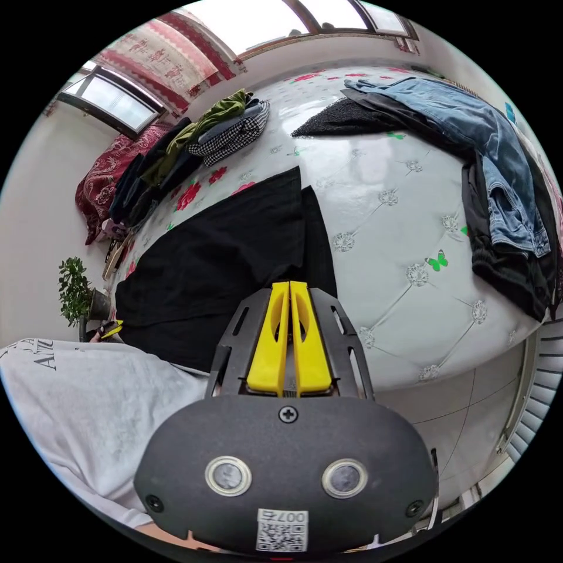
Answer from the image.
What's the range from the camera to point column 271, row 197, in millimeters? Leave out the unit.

310

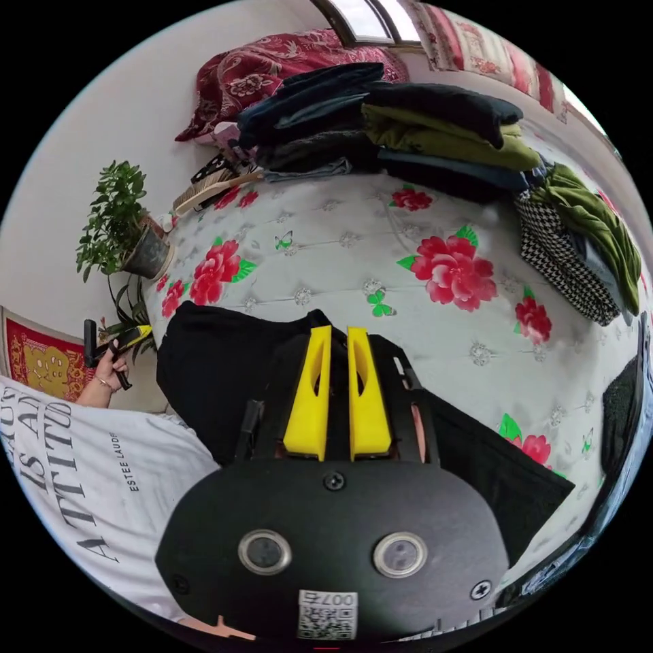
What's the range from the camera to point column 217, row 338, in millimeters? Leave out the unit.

328

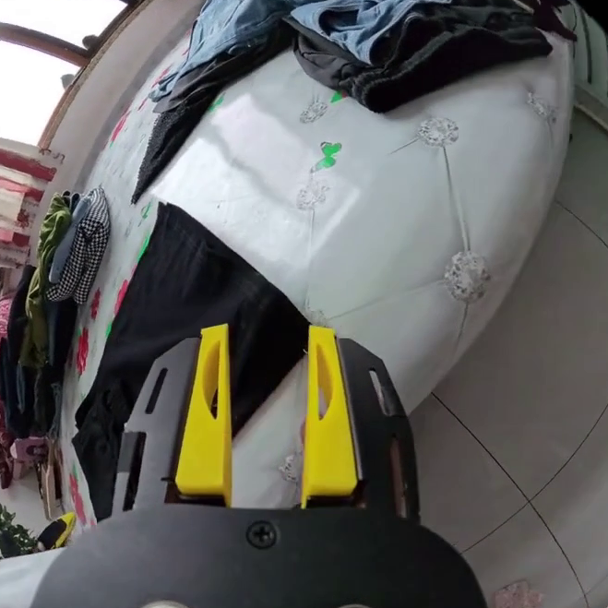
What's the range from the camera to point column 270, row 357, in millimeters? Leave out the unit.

201

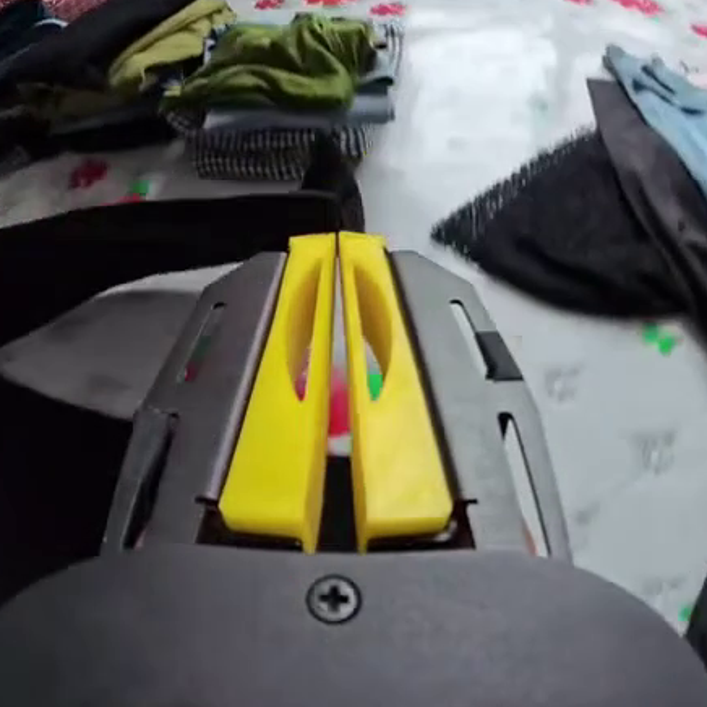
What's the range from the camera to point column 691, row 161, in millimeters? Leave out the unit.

461

